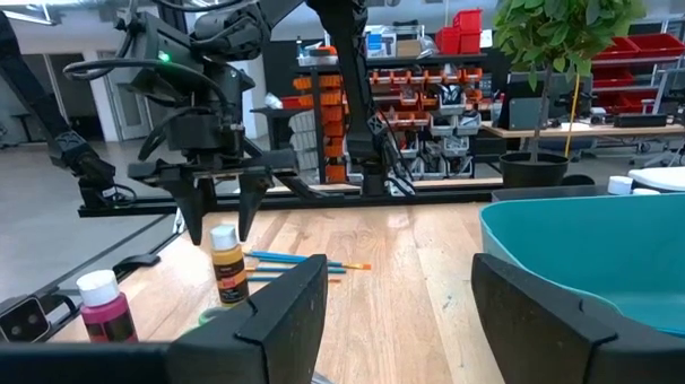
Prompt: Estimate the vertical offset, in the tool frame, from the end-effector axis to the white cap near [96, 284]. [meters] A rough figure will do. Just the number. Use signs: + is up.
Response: -0.09

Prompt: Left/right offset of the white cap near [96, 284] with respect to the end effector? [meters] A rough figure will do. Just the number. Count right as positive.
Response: -0.20

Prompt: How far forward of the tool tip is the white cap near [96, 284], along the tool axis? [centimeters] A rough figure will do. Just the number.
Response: 13

